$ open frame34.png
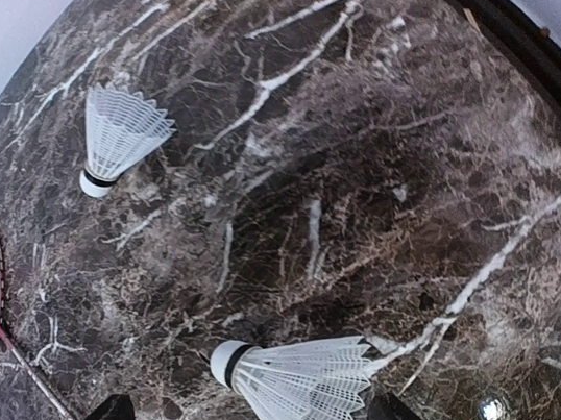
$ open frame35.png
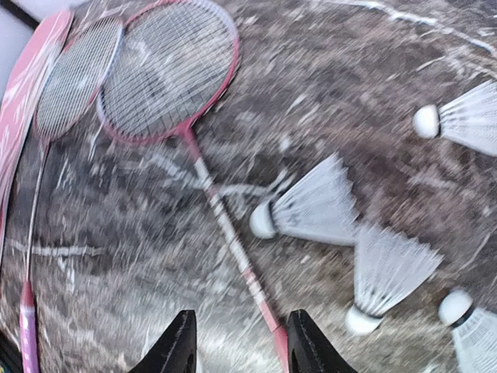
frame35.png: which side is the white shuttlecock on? right
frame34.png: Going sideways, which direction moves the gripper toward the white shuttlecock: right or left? left
